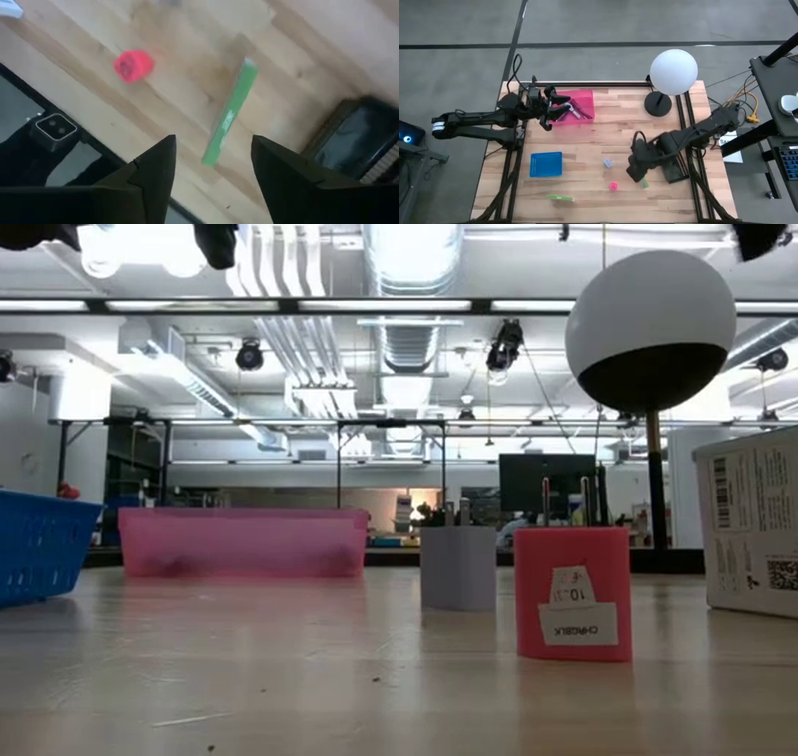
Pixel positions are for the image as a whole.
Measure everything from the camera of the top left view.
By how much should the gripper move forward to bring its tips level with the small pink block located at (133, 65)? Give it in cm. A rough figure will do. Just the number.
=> 16
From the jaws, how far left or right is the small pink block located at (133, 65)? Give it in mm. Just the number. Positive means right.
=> -91
